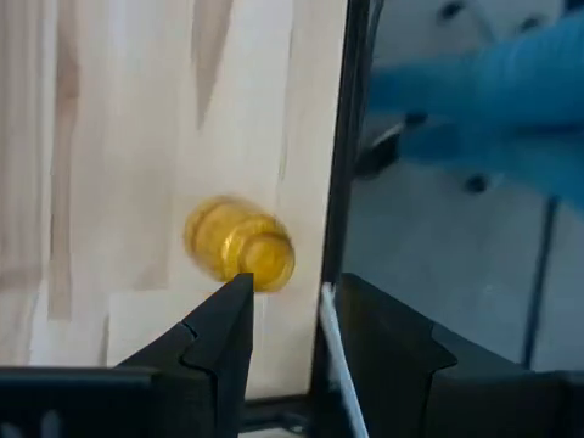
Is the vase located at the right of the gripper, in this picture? Nope.
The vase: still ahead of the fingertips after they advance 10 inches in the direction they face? Nope.
